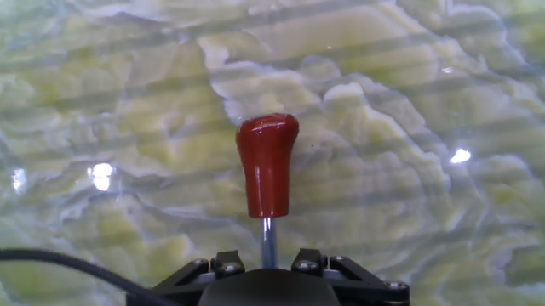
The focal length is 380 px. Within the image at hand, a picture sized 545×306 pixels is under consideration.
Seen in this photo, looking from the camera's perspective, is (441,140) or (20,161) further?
(20,161)

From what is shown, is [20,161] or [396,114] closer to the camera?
[396,114]

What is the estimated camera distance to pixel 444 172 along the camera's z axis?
1.008 ft

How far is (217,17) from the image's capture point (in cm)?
31.7

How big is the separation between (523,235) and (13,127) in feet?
1.405

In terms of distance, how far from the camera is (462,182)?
30.6 centimetres

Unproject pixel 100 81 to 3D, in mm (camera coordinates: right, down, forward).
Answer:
(-147, -57, 324)

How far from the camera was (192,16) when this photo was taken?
319 millimetres

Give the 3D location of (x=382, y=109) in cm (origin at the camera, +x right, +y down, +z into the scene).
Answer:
(8.7, -3.2, 31.0)

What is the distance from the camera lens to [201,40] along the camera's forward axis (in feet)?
1.044

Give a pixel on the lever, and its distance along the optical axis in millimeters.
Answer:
[267,183], 264 millimeters

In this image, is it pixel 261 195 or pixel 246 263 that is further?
pixel 246 263

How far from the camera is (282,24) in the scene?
31.4 centimetres

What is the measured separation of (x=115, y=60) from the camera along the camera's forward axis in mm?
323

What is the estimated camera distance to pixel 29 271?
0.330 metres

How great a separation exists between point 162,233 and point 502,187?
10.91 inches

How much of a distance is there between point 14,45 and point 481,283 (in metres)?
0.433

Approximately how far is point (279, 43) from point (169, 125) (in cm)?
11.3
